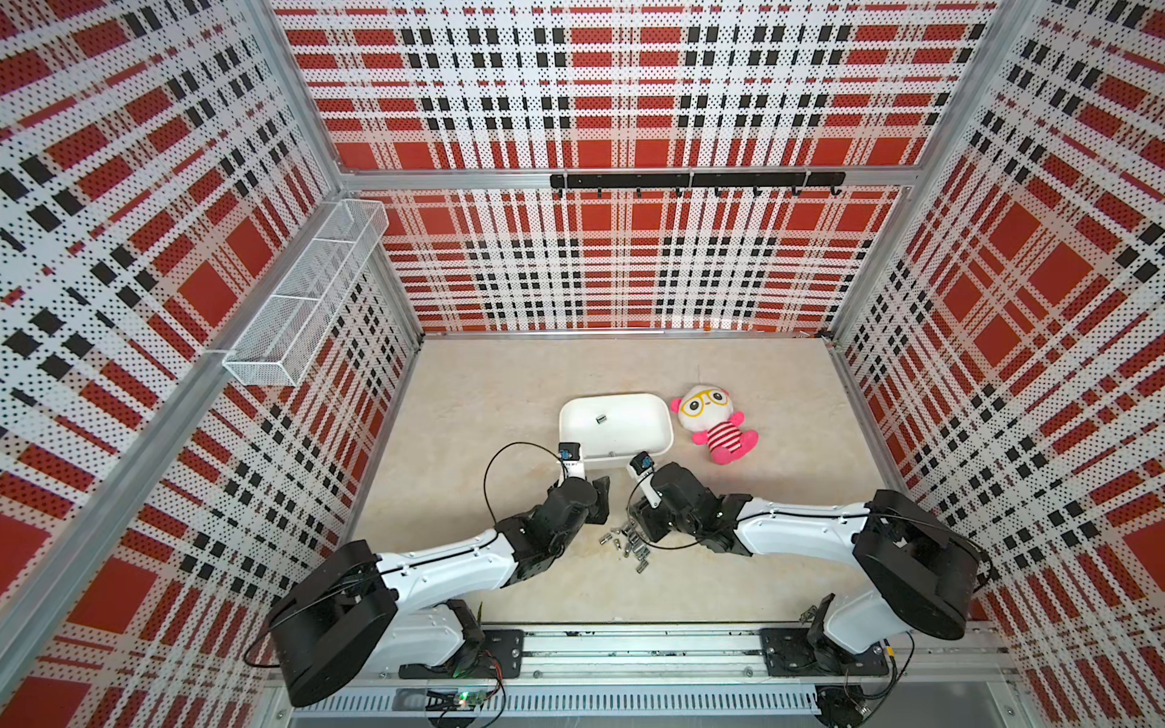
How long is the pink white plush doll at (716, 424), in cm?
19.2
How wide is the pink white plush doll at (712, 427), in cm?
11.5
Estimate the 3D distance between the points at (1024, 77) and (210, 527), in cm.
142.2
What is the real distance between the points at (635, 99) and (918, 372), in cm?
80.9
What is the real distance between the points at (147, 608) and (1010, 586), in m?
1.259
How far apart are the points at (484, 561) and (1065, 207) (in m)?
0.956
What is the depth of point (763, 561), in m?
0.849
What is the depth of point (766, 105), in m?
0.828
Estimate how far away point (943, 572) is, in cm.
45.0
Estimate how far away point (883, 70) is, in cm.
78.7
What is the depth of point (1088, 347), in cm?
61.9
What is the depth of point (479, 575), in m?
0.544
